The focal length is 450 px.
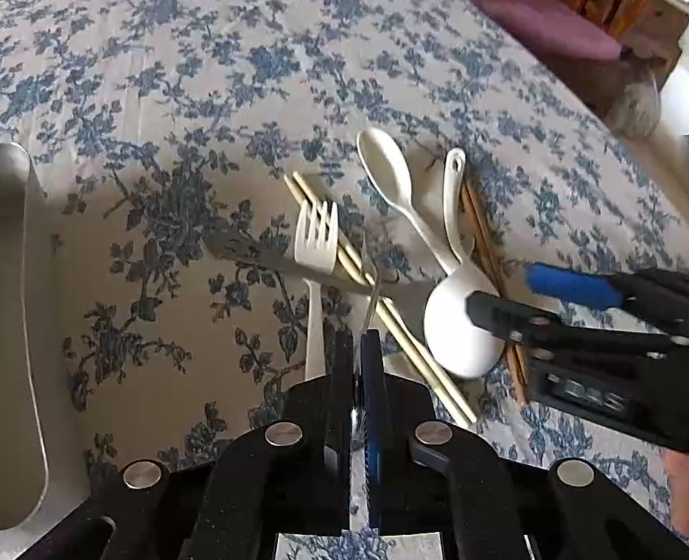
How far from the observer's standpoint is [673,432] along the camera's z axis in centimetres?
11.7

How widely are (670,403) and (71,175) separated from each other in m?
0.350

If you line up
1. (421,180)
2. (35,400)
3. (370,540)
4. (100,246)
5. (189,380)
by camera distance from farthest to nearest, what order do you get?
(421,180) > (100,246) > (189,380) > (370,540) > (35,400)

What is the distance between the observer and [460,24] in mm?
522

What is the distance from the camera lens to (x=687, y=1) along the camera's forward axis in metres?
1.064

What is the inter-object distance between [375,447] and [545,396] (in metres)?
0.098

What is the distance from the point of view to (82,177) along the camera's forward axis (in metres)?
0.268

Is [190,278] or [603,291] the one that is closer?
[603,291]

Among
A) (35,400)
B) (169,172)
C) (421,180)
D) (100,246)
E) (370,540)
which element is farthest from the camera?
(421,180)

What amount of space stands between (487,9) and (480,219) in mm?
751

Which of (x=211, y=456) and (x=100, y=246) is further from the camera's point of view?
(x=100, y=246)

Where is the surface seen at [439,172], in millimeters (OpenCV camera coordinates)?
(73, -82, 336)

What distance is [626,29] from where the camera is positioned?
3.172 feet

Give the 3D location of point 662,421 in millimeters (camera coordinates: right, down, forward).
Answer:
(106, 51, 120)

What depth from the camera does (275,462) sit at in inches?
3.04

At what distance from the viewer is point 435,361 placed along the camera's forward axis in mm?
237

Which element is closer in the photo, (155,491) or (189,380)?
(155,491)

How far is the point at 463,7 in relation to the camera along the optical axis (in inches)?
22.38

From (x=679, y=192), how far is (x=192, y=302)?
5.790 feet

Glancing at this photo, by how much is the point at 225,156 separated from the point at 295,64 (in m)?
0.146

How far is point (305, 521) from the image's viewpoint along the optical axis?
7.3 cm

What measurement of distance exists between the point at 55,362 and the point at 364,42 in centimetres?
41.7

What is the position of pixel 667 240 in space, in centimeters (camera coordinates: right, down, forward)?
(30.6, -2.9, 35.1)
